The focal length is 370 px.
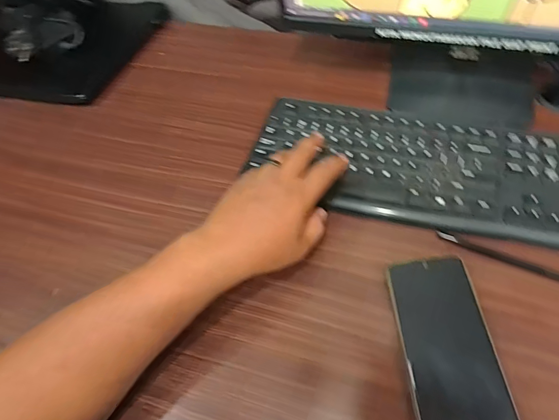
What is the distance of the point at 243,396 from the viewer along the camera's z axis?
13.58 inches

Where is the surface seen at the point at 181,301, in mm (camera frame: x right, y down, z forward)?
(-73, 70, 311)

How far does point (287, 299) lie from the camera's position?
1.237 ft

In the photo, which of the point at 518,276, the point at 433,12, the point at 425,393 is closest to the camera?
the point at 425,393

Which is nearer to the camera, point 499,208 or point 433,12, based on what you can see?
point 499,208

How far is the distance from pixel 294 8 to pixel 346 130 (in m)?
0.174

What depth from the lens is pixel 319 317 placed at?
1.199 feet

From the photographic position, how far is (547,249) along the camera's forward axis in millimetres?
344

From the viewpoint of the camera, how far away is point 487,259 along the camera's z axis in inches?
14.00

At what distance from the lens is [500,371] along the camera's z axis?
0.295 metres

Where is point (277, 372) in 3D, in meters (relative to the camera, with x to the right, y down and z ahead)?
(0.001, 0.143, 0.349)

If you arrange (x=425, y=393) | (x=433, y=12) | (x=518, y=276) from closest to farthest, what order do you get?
(x=425, y=393), (x=518, y=276), (x=433, y=12)

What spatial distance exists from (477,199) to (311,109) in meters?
0.234

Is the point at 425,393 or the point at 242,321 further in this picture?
the point at 242,321

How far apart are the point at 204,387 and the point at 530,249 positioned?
0.335m

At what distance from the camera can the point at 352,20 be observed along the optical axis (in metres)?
0.450

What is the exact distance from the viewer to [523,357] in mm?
307

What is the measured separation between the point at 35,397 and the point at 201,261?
143 millimetres

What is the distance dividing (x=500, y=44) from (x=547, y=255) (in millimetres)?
253

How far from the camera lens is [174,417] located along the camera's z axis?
34.5cm

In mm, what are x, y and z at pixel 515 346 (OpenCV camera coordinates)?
(209, 119, 313)

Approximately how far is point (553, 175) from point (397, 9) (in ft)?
0.863

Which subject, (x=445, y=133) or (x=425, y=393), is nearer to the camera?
(x=425, y=393)
